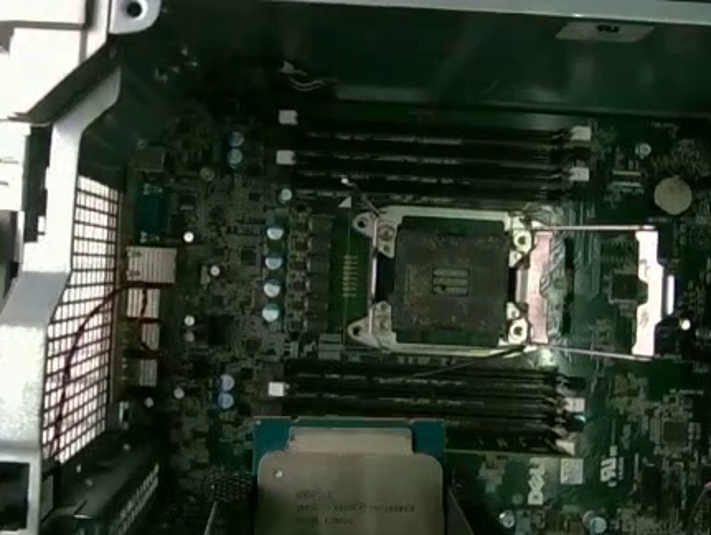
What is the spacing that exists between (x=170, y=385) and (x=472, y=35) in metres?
0.221

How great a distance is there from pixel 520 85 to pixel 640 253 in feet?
0.309

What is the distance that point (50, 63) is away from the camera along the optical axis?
0.186 meters

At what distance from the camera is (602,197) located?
1.151ft

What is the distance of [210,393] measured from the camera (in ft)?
1.098

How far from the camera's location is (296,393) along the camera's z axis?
0.333 m

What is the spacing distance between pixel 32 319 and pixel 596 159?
28.5 centimetres

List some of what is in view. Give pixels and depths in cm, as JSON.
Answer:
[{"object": "motherboard", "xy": [215, 339], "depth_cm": 33.2}, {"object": "open socket", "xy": [444, 278], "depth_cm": 34.3}, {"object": "cpu", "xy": [348, 529], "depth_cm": 15.1}]

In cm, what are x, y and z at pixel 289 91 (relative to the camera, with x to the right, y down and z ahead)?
(-3.3, -8.9, 32.6)

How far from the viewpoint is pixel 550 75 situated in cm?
29.1

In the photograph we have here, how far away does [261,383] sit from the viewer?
0.336m

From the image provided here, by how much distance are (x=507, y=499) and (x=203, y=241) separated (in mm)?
205

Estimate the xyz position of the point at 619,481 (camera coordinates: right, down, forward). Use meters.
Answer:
(0.136, 0.110, 0.351)

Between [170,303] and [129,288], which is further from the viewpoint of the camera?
[170,303]

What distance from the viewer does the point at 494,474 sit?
34.6 cm

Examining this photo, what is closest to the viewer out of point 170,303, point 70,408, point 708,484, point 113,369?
point 70,408

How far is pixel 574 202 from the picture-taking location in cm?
34.9

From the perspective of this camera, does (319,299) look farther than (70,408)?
Yes
